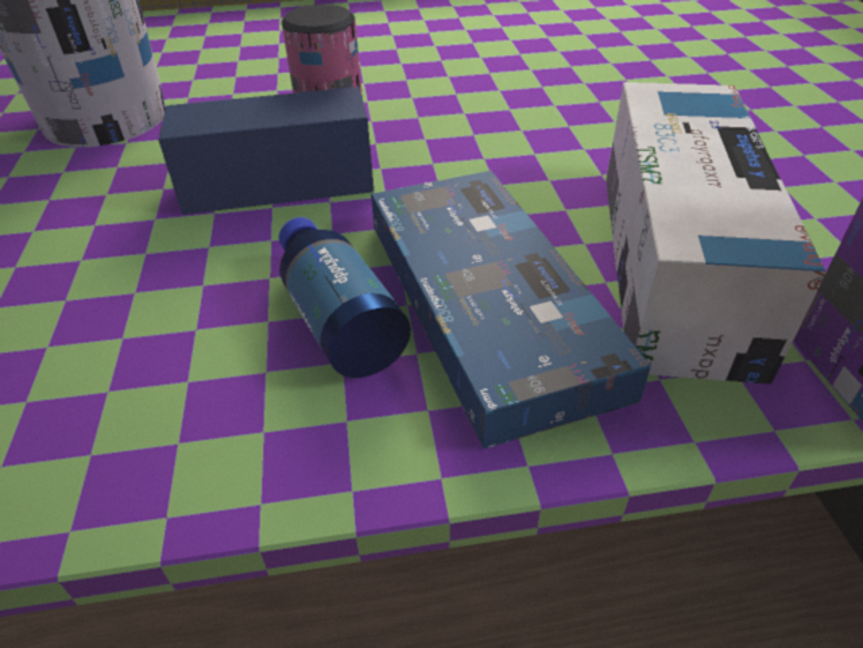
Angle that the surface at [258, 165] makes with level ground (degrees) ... 90
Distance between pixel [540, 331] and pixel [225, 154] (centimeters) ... 31
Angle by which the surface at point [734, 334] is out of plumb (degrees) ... 0
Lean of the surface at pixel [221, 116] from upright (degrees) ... 90
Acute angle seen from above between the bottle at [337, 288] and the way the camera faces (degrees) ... 27
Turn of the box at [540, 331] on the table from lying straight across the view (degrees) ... 71
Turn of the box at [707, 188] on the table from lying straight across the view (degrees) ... 83
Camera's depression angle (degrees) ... 43
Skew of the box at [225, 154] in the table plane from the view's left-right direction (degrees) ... 11
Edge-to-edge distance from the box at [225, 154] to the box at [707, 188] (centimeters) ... 21
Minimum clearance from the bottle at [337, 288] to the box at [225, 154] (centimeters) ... 9
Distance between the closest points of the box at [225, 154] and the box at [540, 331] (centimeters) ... 6
